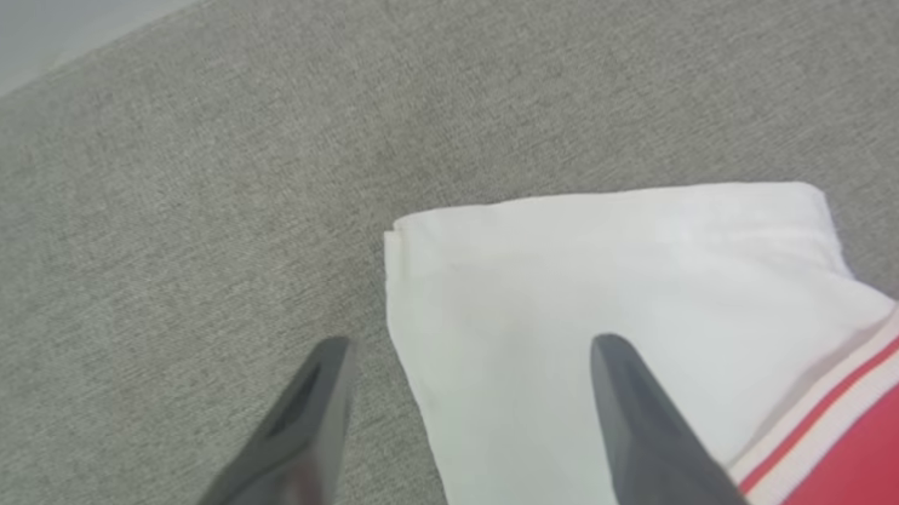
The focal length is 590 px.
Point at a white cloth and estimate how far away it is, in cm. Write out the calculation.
Position in the image: (697, 270)
Edges: (430, 441), (888, 315)
Size in the image = √((888 − 430)² + (441 − 315)²) = 475 px
Real size ≈ 14.5 cm
Distance = focal length × real size ÷ size in the image = 590 × 14.5 ÷ 475 = 18.0 cm
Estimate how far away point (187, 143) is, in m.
0.19
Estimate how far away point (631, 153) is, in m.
0.19
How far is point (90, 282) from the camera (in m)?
0.18
